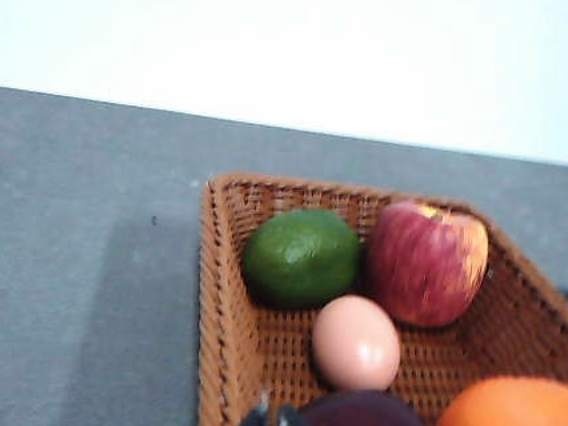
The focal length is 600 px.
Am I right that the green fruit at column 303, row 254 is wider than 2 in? yep
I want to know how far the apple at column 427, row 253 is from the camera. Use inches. 13.4
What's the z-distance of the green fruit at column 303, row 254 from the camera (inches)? 13.4
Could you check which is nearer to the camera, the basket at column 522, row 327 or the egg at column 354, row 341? egg
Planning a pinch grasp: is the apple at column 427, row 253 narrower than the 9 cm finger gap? yep
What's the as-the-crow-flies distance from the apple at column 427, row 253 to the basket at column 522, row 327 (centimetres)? 6.7
